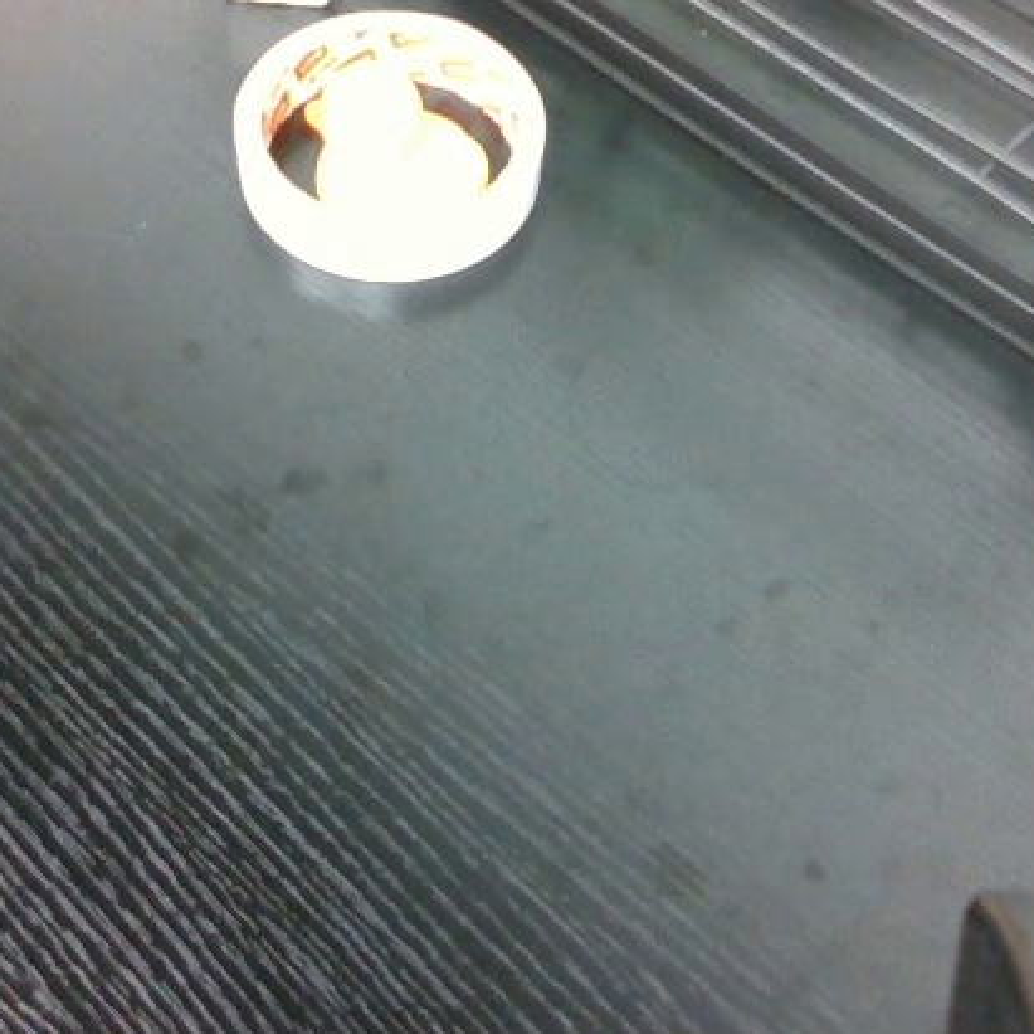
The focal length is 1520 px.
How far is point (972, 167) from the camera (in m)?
0.455
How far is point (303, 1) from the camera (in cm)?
50.0
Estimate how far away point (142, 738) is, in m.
0.375
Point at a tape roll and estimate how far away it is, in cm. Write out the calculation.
Pixel: (363, 247)
Endpoints: (237, 148), (544, 148)
Apparent size = 544 - 237 = 307 px
Real size ~ 8.9 cm
Depth = focal length * real size / apparent size = 1520 * 8.9 / 307 = 44.1 cm
